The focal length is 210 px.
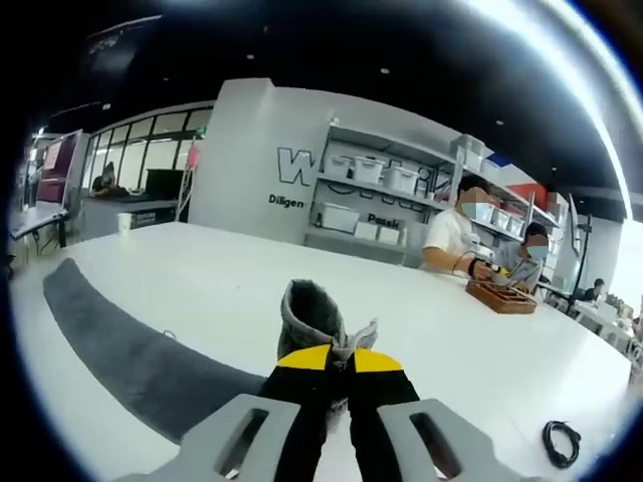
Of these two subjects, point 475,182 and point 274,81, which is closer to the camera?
point 475,182

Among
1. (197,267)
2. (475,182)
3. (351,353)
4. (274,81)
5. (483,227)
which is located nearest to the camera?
(351,353)

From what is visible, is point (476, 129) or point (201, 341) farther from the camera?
point (476, 129)

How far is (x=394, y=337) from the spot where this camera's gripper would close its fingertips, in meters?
0.31

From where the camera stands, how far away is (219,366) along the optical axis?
206 mm

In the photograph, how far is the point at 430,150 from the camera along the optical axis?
6.425 ft

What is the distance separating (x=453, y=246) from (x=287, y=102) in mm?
2647

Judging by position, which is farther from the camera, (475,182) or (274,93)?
(274,93)

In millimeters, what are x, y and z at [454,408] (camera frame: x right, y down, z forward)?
(175, 227, 205)

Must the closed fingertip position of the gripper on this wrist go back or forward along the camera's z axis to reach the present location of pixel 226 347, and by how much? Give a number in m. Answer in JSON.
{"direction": "forward", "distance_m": 0.136}

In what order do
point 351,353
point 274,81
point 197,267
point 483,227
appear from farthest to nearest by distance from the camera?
point 483,227, point 274,81, point 197,267, point 351,353

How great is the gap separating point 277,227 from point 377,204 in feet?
4.33

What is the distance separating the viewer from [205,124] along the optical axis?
2663mm

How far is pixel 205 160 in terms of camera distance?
2.35 metres

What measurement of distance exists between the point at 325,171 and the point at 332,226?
606 millimetres

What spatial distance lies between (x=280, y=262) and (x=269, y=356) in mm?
474

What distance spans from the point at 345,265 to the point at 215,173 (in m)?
2.52

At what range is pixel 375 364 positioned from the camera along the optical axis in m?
0.09

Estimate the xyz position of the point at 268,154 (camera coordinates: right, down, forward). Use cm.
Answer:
(-82.9, -124.8, 245.9)

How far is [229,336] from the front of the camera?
11.39 inches

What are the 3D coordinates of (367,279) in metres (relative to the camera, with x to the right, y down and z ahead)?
(0.121, 0.102, 0.741)

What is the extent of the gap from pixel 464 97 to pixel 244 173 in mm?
2968

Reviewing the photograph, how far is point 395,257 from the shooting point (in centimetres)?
271.5

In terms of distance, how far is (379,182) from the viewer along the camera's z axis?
2.18 m

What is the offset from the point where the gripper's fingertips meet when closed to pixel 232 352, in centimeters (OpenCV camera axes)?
(-15.6, 9.2, 12.9)

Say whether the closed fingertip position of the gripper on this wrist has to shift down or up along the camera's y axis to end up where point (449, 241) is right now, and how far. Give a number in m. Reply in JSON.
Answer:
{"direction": "up", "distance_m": 0.111}

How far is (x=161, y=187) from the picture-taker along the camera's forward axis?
2541 millimetres
